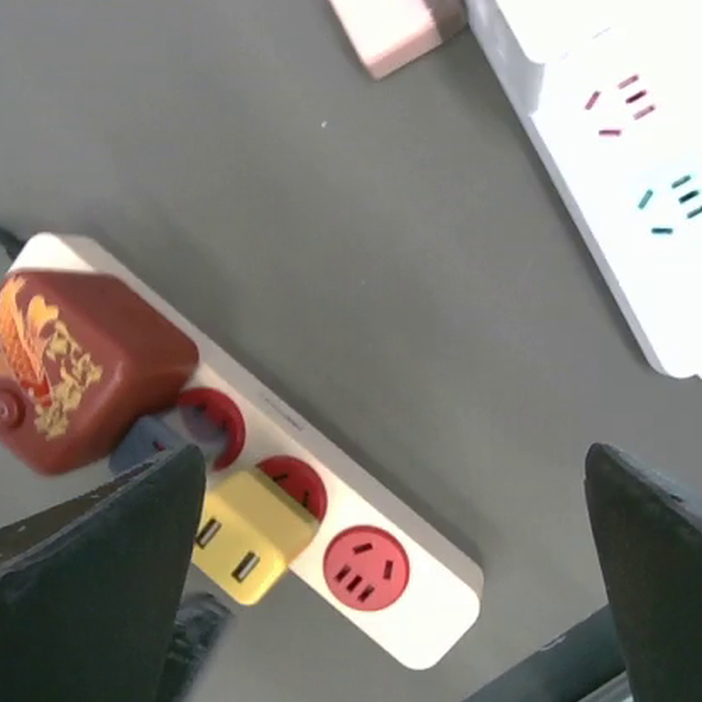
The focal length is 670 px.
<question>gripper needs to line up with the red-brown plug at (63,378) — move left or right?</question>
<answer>Left.</answer>
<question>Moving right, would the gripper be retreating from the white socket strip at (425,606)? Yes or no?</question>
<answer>No.</answer>
